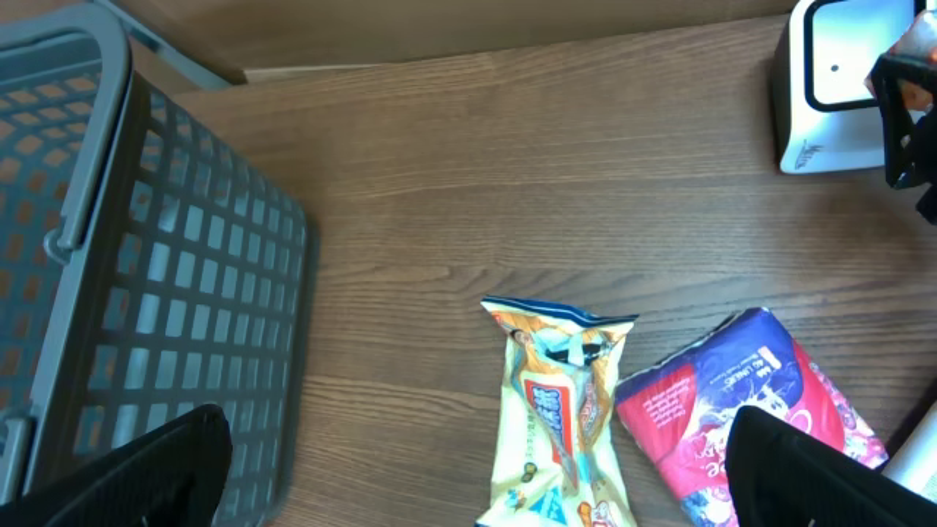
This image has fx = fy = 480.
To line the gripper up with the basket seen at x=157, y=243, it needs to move 21.6 centimeters left.
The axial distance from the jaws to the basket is 22.8 centimeters.
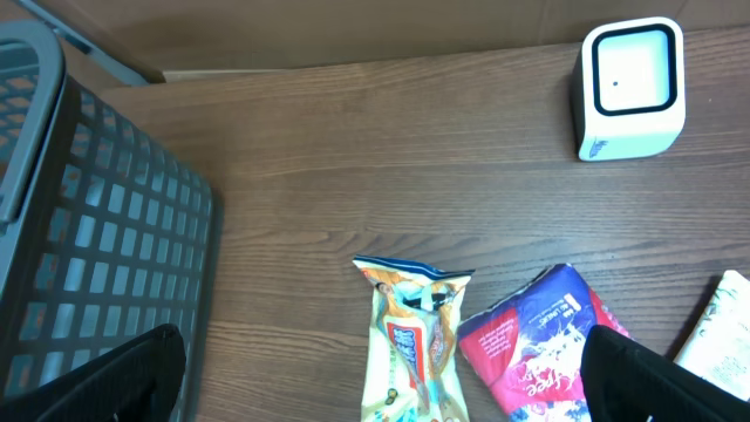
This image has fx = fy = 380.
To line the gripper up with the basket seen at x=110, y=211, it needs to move 24.0 centimeters left.
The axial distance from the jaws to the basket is 23.5 centimeters.
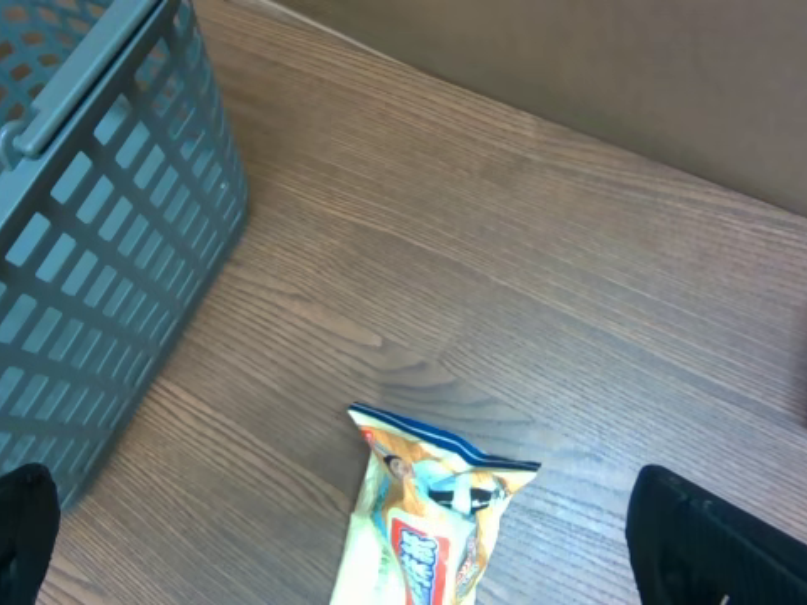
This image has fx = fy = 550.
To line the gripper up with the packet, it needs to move 6.9 centimeters right.
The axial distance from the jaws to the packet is 19.5 centimeters.
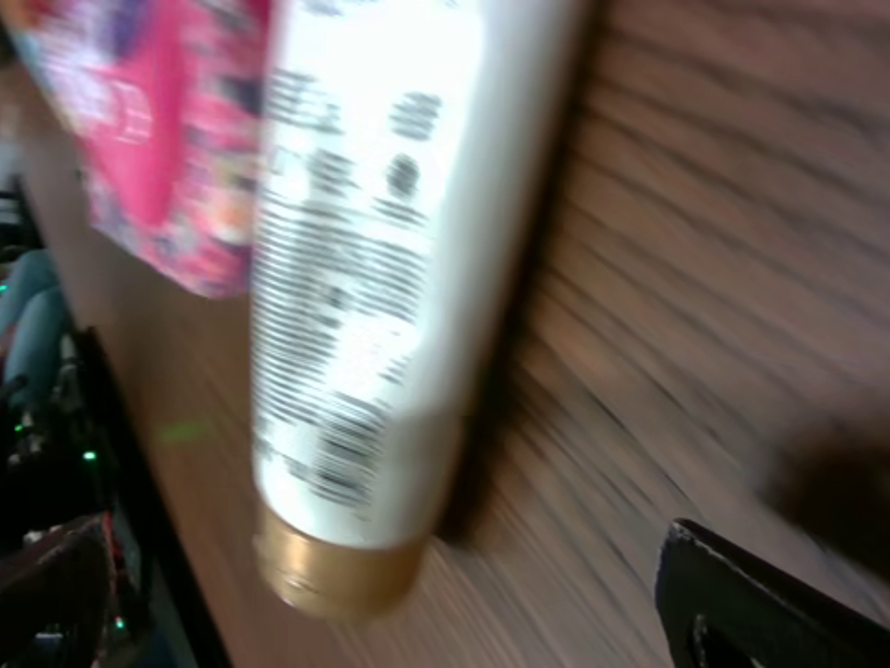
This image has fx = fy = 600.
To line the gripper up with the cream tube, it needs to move 0.2 centimeters left.
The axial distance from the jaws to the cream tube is 4.1 centimeters.
